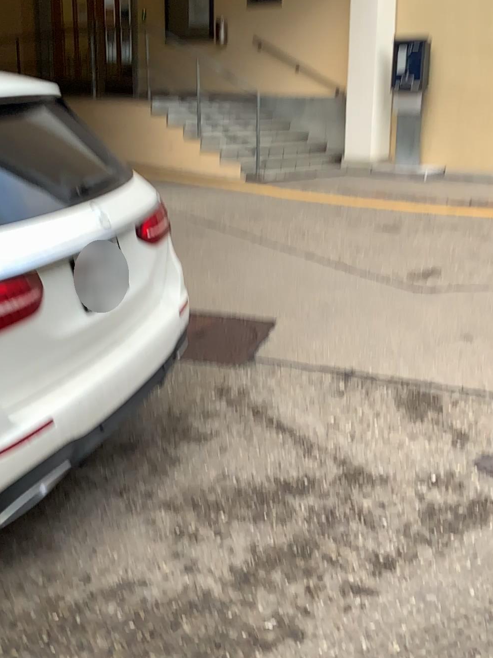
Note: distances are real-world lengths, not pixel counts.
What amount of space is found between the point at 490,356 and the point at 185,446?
1.71m

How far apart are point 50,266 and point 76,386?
13.8 inches

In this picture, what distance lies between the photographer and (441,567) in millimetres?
2400

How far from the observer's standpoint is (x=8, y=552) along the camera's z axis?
2470 mm

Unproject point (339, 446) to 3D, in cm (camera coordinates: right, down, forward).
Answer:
(36, 45, 311)

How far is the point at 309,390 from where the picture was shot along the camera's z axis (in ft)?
11.8

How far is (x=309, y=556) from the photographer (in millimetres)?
2454

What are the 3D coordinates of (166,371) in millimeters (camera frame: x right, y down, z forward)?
(-354, 189, 3591)

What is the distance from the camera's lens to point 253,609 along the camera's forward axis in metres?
2.23

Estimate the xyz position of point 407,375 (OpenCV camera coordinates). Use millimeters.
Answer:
(761, 219, 3772)

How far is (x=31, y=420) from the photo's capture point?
209 cm

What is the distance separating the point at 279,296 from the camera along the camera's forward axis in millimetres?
4666

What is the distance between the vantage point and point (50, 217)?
229 cm

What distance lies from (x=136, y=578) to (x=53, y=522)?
0.42m

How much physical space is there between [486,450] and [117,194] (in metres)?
1.69

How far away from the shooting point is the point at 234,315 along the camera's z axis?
4.44 m
